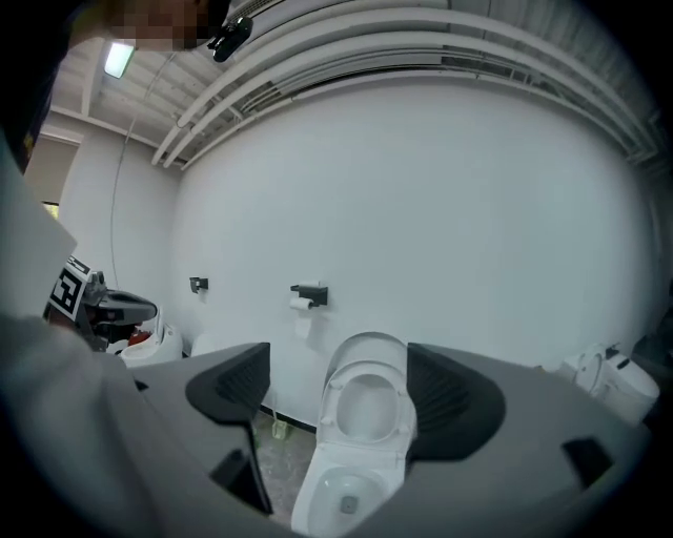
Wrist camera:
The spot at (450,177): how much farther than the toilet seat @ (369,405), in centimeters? Approx. 9.8 cm.
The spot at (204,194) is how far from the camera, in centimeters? Approx. 120.0 cm.
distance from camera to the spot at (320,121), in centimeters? Approx. 81.7 cm.
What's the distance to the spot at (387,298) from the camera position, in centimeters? Approx. 69.2 cm.
